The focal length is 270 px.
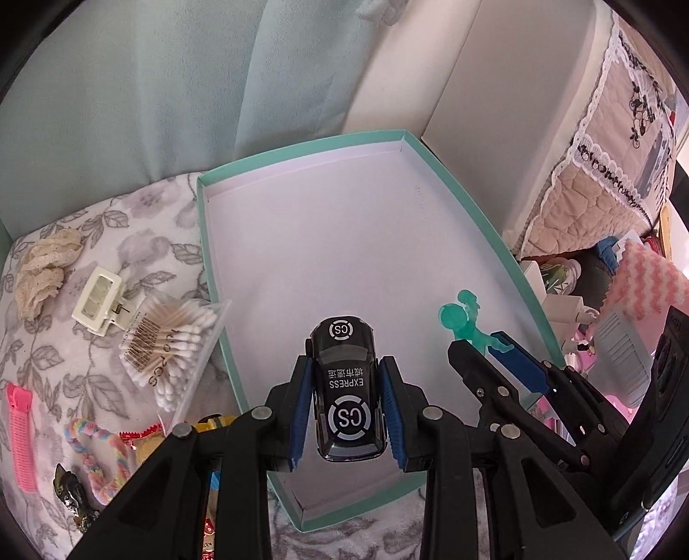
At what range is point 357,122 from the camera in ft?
0.96

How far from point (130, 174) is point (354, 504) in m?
0.38

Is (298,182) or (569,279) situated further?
(569,279)

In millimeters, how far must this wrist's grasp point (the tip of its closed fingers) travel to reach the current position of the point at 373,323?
64

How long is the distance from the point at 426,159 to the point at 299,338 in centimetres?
22.0

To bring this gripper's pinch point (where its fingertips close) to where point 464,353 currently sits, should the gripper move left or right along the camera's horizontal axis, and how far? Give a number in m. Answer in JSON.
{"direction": "right", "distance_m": 0.071}

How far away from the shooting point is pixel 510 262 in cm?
19.4

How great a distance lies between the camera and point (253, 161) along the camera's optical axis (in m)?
0.22

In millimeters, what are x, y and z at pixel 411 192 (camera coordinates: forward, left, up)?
(247, -69, 105)

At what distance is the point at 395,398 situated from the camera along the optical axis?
8.8 centimetres

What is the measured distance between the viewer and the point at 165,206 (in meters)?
0.23

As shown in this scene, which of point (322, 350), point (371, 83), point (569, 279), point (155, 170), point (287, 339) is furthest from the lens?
point (569, 279)

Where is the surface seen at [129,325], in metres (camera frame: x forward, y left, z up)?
(0.141, 0.150, -0.020)

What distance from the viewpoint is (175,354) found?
0.429 feet

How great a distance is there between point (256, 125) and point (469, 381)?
298 mm

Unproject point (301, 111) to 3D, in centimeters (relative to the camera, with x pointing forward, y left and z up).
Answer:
(23.3, 4.5, 19.9)

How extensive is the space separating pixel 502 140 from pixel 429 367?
22.8 cm

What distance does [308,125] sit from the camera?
255 mm

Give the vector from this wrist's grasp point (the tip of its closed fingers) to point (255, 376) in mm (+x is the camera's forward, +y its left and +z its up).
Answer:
(35, 59, -19)

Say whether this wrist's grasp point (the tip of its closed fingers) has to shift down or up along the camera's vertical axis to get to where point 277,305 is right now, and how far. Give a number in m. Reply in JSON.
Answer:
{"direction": "up", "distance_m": 0.028}

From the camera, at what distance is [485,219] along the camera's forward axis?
0.21m

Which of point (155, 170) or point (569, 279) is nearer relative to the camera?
point (155, 170)

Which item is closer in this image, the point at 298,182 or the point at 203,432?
the point at 203,432

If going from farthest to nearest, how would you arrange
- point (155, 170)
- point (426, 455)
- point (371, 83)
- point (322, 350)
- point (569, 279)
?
point (569, 279) > point (371, 83) > point (155, 170) > point (322, 350) > point (426, 455)

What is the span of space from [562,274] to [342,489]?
0.42 meters

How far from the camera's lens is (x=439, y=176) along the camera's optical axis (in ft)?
0.78

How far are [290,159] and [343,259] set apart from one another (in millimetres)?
123
